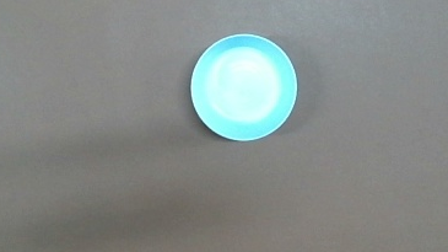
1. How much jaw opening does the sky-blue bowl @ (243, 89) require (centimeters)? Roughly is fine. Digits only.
12
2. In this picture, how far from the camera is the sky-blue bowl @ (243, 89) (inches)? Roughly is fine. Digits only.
23
